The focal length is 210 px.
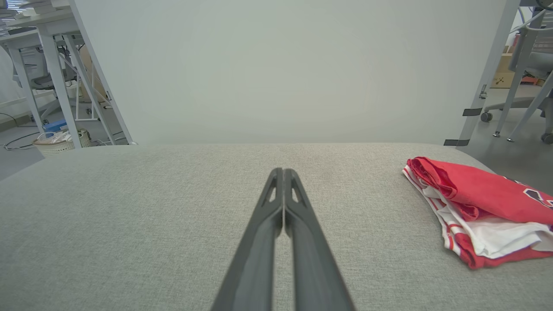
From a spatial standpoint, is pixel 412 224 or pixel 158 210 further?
pixel 158 210

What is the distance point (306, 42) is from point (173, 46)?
0.419 m

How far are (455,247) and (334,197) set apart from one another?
149 millimetres

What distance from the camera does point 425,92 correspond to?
574 mm

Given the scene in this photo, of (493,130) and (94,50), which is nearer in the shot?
(94,50)

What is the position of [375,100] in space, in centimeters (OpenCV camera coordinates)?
(29.3, -16.1, 61.4)

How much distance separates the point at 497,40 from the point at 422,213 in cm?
53.6

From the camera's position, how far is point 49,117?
7.785ft

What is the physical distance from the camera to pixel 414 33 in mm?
513

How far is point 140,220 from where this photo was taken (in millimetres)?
304

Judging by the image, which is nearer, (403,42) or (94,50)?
(403,42)

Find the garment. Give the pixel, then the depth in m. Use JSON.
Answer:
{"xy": [480, 211], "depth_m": 0.241}

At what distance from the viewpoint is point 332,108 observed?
653 millimetres

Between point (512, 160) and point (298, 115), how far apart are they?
1.462 m

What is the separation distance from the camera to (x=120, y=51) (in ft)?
2.328

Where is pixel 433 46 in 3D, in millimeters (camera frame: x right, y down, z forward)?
(402, -276, 518)

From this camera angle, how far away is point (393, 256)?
0.763ft

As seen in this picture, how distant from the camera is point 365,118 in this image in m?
0.644
